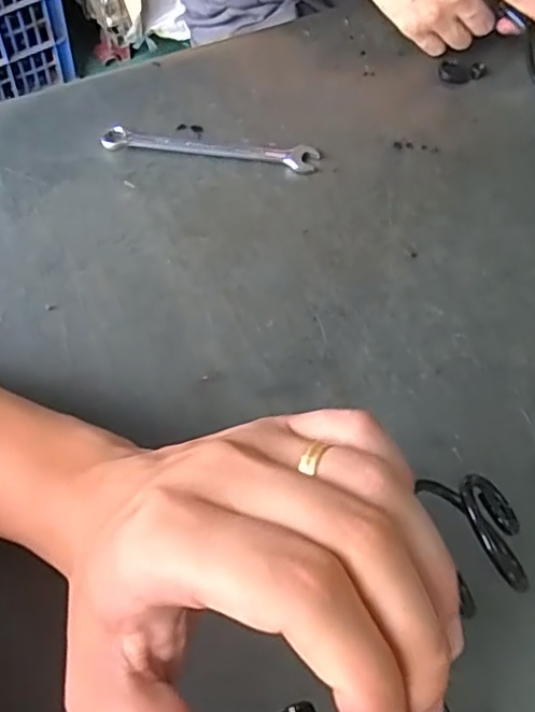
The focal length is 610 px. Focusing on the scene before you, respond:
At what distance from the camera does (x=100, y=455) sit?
252 millimetres

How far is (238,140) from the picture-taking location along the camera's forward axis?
0.472m

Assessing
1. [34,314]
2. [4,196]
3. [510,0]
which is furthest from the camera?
[510,0]

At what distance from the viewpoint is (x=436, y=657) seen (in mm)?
165

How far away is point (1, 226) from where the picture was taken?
0.419 meters

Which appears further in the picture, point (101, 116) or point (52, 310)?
point (101, 116)

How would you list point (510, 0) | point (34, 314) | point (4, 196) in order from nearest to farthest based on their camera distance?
point (34, 314)
point (4, 196)
point (510, 0)

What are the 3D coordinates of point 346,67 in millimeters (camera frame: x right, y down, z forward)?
(69, -258, 514)

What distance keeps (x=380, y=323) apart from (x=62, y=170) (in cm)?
26.1

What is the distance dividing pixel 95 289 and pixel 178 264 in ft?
0.191

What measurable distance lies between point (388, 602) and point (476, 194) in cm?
38.0

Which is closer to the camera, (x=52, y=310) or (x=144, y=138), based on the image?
(x=52, y=310)

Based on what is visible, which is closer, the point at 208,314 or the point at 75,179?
the point at 208,314

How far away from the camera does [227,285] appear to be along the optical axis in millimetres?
413

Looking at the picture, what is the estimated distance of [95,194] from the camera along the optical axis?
0.437m

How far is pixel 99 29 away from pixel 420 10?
3.876 ft

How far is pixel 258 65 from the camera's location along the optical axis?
0.499 m

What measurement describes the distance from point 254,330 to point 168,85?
238mm

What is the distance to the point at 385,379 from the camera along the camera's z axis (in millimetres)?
392

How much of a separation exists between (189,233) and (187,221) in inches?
0.49

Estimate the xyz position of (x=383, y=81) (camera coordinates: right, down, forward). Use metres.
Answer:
(0.103, -0.247, 0.519)

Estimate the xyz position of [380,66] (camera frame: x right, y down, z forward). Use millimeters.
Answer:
(102, -264, 524)

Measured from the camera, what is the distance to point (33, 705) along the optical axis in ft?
1.105
